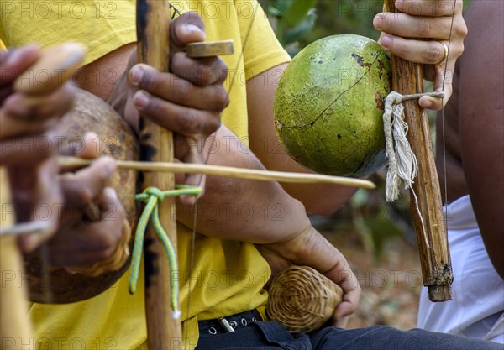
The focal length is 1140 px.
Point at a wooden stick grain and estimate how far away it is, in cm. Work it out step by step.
Position in the image: (224, 171)
Opposite edges: (58, 159), (375, 186)
Apparent size = √((375 − 58)² + (186 − 159)²) = 318 px
Real size ≈ 22.3 cm
Distance = focal length × real size / apparent size = 1140 × 22.3 / 318 = 79.9 cm
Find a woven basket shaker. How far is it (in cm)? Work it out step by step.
Position in the image: (302, 299)
Opposite edges: (268, 303), (342, 295)
Apparent size = √((342 − 268)² + (303 − 295)²) = 74 px
Real size ≈ 7.3 cm
Distance = focal length × real size / apparent size = 1140 × 7.3 / 74 = 112.5 cm
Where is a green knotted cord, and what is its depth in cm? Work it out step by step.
Position in the image: (156, 223)
Opposite edges: (158, 188), (175, 317)
Apparent size = √((175 − 158)² + (317 − 188)²) = 130 px
Real size ≈ 9.7 cm
Distance = focal length × real size / apparent size = 1140 × 9.7 / 130 = 85.1 cm
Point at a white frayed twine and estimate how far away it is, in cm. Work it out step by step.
Position in the image: (400, 148)
Opposite edges: (398, 93), (427, 246)
Apparent size = √((427 − 398)² + (246 − 93)²) = 156 px
Real size ≈ 13.6 cm
Distance = focal length × real size / apparent size = 1140 × 13.6 / 156 = 99.4 cm
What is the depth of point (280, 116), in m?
1.035
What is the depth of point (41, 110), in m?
0.708
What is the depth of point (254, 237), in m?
1.084
